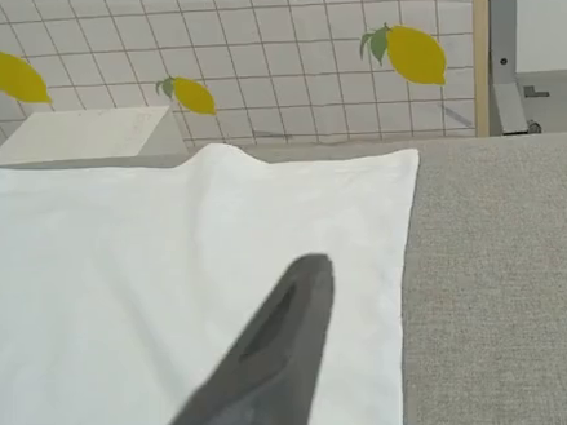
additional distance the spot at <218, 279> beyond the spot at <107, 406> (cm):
4.8
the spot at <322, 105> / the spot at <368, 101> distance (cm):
7.1
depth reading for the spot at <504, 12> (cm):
95.1
